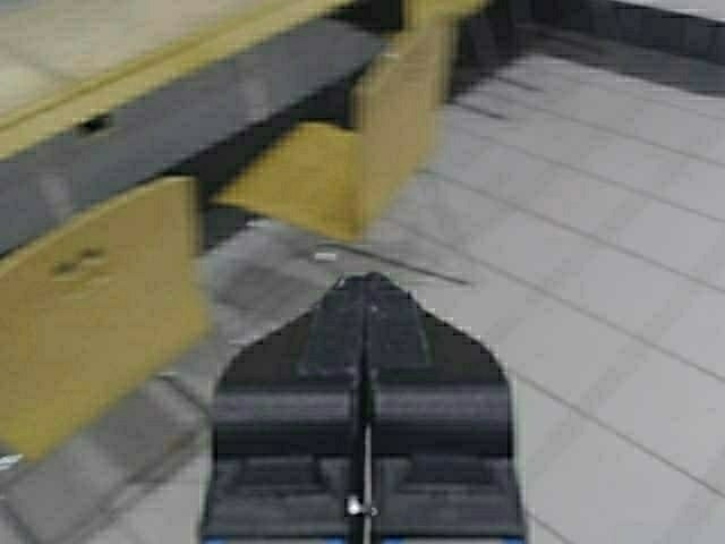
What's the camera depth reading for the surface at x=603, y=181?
2.26 meters

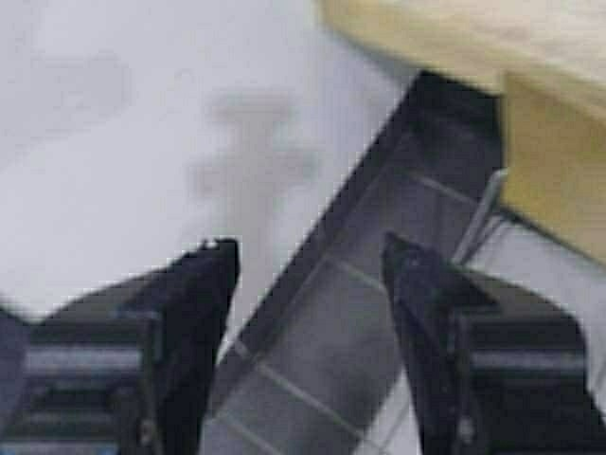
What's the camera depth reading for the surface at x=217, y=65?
0.64 meters

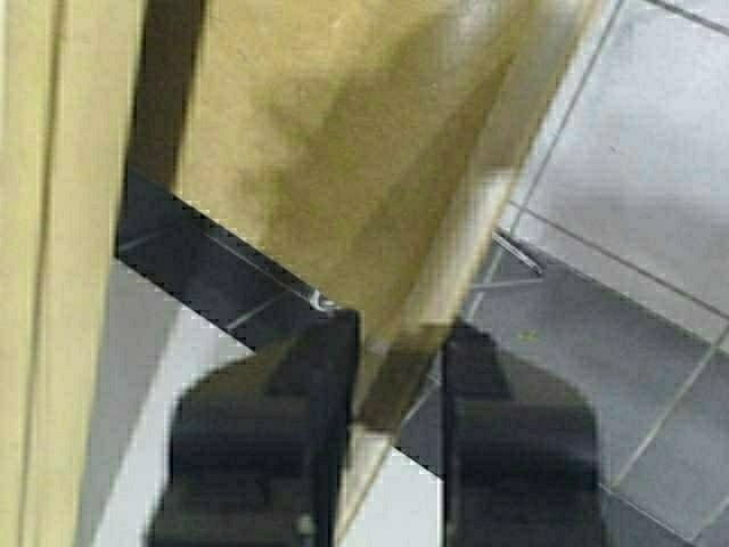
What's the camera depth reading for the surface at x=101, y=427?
0.80 meters

